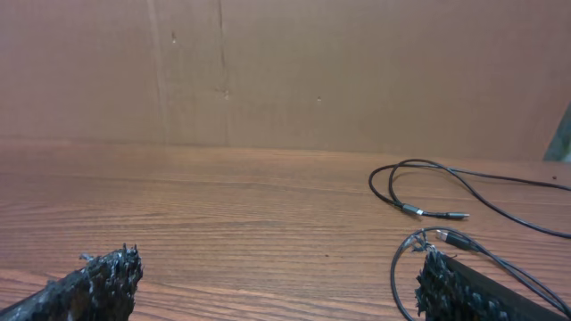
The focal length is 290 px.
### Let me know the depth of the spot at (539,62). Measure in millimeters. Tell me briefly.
From the viewpoint of this photo, the spot at (539,62) is 528 mm away.

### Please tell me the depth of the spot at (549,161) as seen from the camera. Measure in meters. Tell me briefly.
From the viewpoint of this photo, the spot at (549,161) is 0.60 m away.

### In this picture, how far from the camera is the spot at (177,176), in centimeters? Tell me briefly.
The estimated depth of the spot at (177,176) from the camera is 53 cm.

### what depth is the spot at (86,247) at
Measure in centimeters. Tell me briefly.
In this image, the depth of the spot at (86,247) is roughly 36 cm.

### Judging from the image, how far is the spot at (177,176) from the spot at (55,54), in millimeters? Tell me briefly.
The spot at (55,54) lies at a distance from the spot at (177,176) of about 390 mm.

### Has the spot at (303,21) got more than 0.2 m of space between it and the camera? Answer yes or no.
Yes

